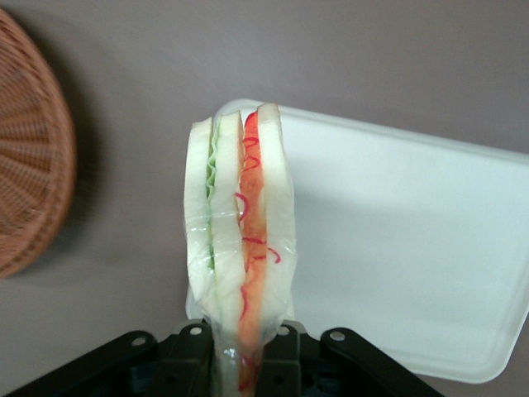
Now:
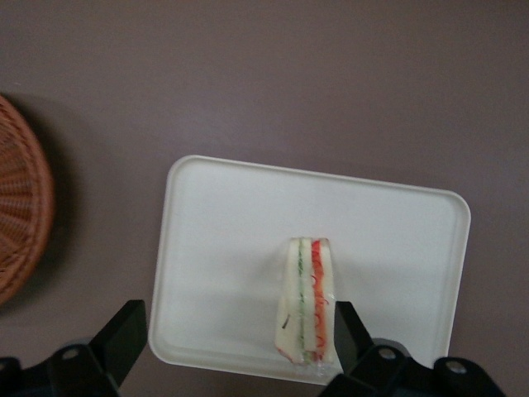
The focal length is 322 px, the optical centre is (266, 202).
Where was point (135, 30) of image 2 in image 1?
out of view
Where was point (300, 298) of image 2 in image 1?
moved
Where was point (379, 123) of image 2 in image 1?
[480, 69]
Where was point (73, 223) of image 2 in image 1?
[97, 177]
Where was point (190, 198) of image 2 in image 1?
hidden
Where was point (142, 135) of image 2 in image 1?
[179, 71]
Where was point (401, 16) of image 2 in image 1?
out of view
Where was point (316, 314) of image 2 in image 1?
moved
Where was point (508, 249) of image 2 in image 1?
out of view
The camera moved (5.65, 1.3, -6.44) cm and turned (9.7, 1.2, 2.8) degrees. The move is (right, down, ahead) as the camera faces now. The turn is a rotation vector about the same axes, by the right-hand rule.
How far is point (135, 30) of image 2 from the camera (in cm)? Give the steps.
Match in image 1: out of view, so can't triangulate
Estimated depth: about 39.8 cm
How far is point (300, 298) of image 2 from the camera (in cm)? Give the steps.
Match in image 1: it moved, so can't triangulate
Estimated depth: about 36.9 cm
